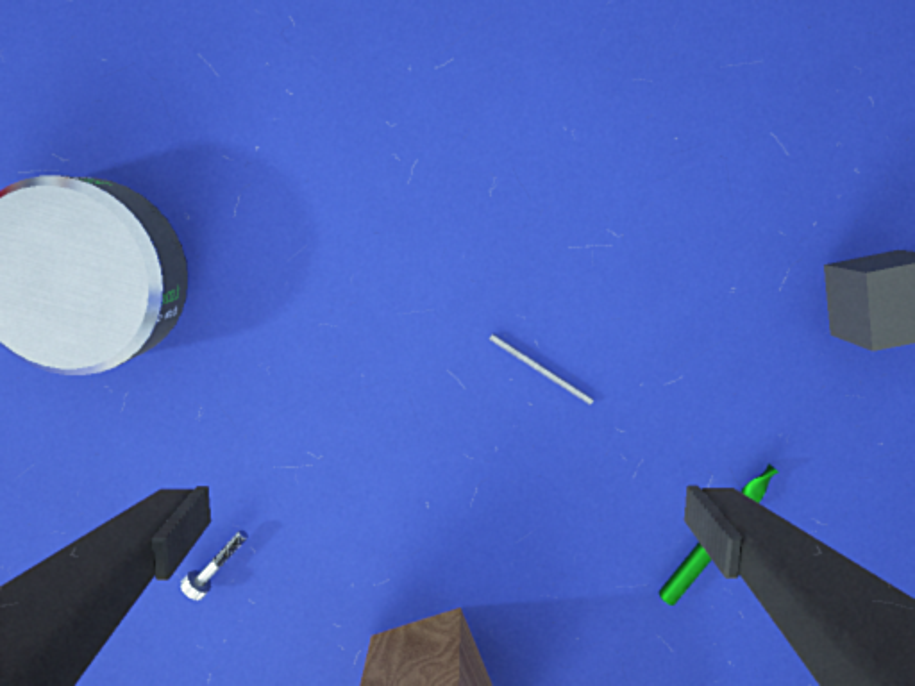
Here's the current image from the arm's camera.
| point (229, 313) lateral offset from jaws (inches) | left 4.1 |
| the driver bit at (540, 368) lateral side vs the fingertips | right |
| side offset from the jaws to the cube at (873, 299) (inches) | right 6.9 |
